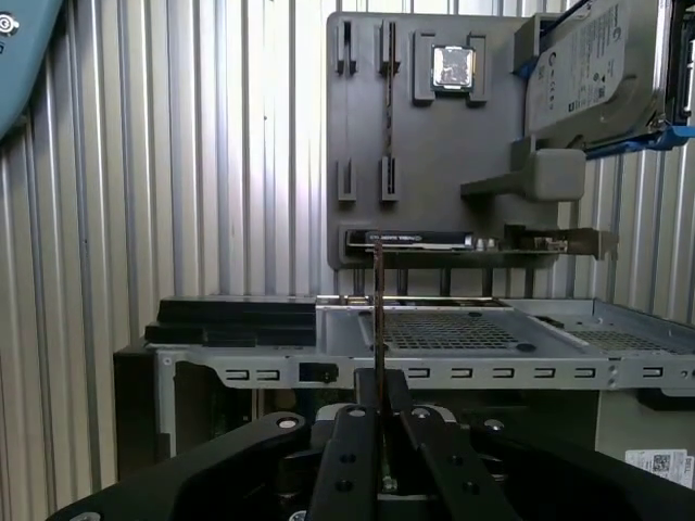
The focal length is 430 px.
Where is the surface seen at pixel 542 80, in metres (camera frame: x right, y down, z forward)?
(0.153, -0.146, 0.336)

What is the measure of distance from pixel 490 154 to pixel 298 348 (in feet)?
0.825

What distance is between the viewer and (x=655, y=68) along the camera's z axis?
0.755 feet

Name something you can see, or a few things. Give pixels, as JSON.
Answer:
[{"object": "ram", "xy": [378, 316]}]

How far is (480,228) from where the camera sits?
378mm

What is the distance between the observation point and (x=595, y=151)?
0.281 m

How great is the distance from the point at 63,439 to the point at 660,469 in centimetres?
46.0

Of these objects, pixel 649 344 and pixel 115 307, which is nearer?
pixel 649 344

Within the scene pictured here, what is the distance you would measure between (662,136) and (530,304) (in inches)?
7.39

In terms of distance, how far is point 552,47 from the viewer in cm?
32.0

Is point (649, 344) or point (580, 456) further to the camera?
point (649, 344)

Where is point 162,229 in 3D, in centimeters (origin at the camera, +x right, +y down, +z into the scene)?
(-15.9, -3.1, 36.6)

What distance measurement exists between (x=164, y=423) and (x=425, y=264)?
0.245 m

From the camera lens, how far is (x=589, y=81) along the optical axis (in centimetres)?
28.2

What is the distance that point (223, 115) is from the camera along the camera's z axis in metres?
0.361

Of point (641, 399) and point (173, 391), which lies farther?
point (641, 399)

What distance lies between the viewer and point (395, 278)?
384 millimetres

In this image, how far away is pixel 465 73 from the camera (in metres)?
0.350
